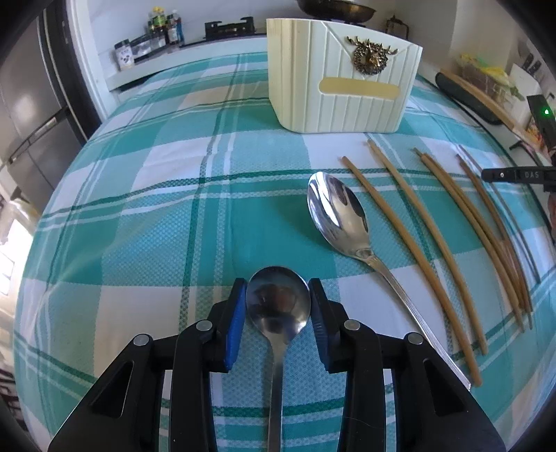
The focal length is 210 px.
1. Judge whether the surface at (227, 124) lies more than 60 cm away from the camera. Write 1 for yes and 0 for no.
0
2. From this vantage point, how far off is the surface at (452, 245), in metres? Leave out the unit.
0.137
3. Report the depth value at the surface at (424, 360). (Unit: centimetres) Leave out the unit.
5.0
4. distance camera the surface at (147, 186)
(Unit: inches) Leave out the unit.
6.9
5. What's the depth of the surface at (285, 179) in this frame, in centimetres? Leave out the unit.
17.6
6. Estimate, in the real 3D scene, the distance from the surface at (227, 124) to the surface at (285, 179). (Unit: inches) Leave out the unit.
4.6
